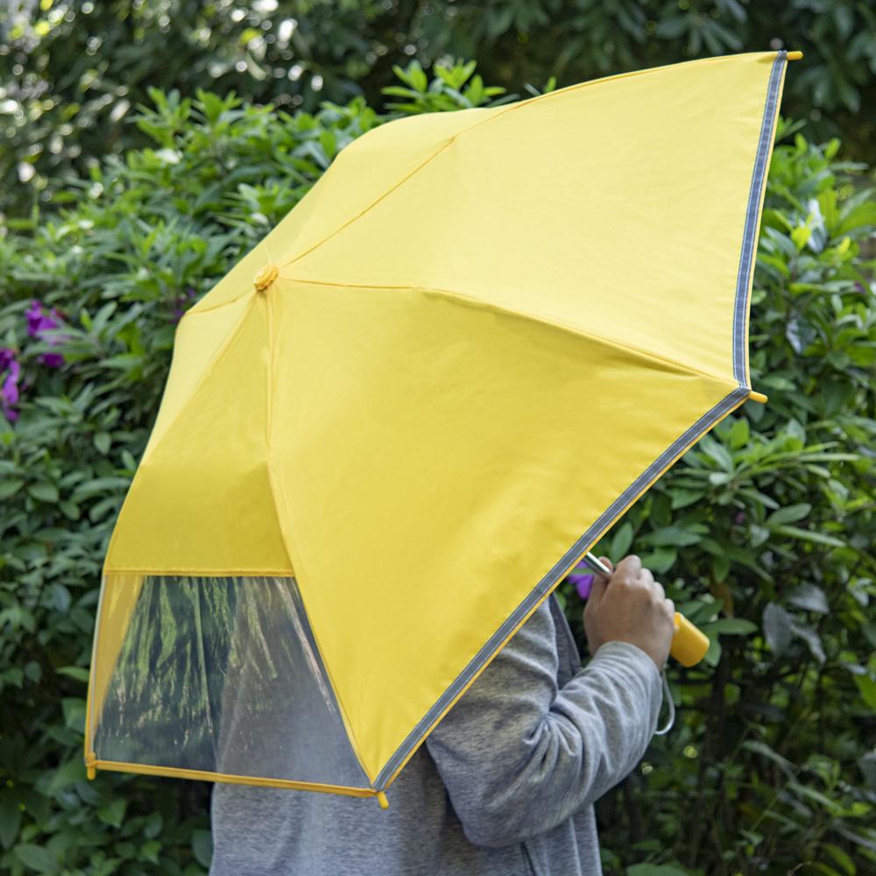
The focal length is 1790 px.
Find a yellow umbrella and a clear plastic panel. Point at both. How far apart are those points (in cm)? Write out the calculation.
Yellow umbrella: at (427, 419), depth ≈ 160.1 cm
Clear plastic panel: at (217, 682), depth ≈ 176.1 cm
Difference across the image ≈ 33.0 cm
Depth difference = 176.1 − 160.1 = 16.0 cm
Straight-line distance = √(difference across the image² + depth difference²) = √(33.0² + 16.0²) = 36.7 cm
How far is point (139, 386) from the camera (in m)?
2.51
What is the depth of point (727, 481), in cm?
214.8
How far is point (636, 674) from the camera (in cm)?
179.5
